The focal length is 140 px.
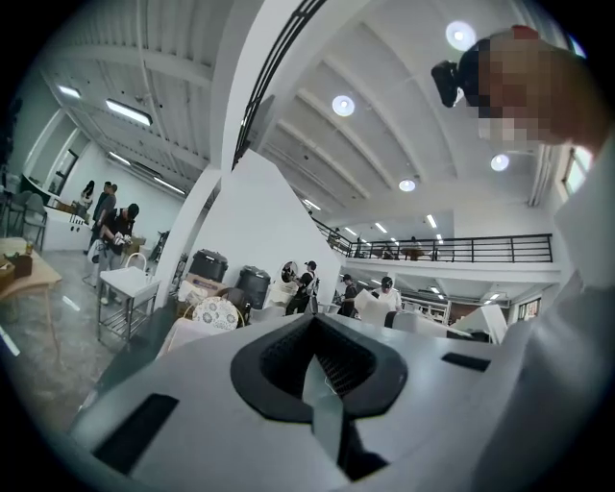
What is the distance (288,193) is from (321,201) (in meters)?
5.11

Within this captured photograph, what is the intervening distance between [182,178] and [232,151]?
2.58 metres

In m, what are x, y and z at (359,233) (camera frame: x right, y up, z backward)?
(3.214, 0.692, -9.023)

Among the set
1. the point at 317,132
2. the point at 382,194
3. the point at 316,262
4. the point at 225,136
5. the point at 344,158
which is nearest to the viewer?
the point at 225,136

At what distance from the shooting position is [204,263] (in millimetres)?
1895

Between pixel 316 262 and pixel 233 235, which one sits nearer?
pixel 233 235

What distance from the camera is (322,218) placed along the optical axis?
889.6 cm

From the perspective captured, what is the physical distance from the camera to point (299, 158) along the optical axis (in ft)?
18.87

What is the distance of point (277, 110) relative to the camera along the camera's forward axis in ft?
9.77

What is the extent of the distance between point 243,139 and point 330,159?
12.333ft

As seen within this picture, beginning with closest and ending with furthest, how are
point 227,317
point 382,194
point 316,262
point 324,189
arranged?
point 227,317, point 316,262, point 382,194, point 324,189

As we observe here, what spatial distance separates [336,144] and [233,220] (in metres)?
4.58

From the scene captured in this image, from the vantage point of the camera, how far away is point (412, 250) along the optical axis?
4849mm

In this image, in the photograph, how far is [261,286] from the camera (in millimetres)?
2378

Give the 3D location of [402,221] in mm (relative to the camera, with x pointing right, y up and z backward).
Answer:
(4637, 1122, -6545)

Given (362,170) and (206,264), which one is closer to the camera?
(206,264)

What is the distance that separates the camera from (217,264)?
2016 mm

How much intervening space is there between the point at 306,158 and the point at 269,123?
1.99 meters

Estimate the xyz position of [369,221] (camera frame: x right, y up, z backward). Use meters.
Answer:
(2.887, 1.081, -6.694)

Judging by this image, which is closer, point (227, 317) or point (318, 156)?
point (227, 317)

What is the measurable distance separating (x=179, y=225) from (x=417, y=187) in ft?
24.06

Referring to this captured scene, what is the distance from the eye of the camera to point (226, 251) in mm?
2674

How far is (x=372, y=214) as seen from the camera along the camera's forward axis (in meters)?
6.50
